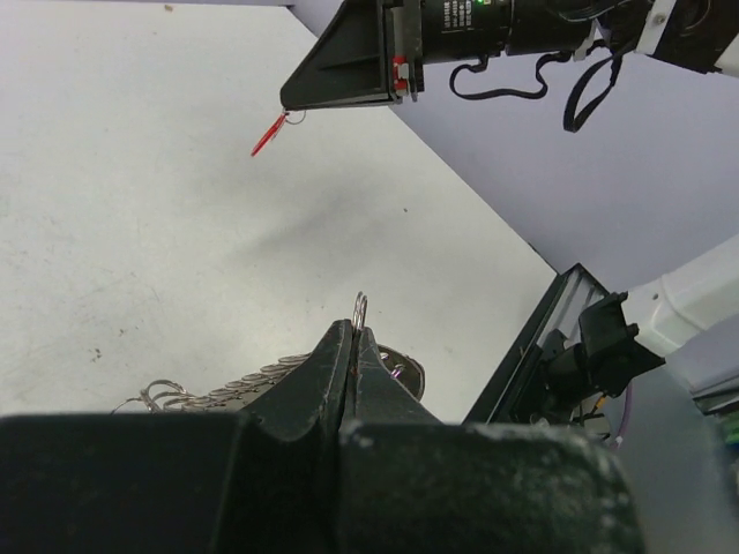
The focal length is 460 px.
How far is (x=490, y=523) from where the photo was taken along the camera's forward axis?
0.029m

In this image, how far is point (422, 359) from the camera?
0.509 m

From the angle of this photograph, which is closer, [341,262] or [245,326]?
[245,326]

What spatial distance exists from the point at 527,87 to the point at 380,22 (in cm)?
53.2

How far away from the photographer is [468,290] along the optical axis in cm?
62.4

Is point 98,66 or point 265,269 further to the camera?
point 98,66

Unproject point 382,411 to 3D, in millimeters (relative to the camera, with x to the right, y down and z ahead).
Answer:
(3, 22, 79)

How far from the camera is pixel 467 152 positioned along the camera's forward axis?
828 millimetres

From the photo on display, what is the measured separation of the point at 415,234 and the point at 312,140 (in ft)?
0.652

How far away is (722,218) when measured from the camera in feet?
2.173

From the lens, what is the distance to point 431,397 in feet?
1.592

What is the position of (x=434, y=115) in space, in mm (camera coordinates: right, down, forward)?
(124, -305, 830)

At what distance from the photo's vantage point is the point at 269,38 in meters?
0.746

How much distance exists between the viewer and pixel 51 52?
49.9 centimetres

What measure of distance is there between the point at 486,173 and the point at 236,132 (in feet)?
1.503

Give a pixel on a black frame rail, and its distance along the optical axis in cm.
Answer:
[527,346], 62.1 cm

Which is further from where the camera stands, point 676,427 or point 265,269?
point 676,427

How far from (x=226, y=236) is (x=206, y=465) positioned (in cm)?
46.7
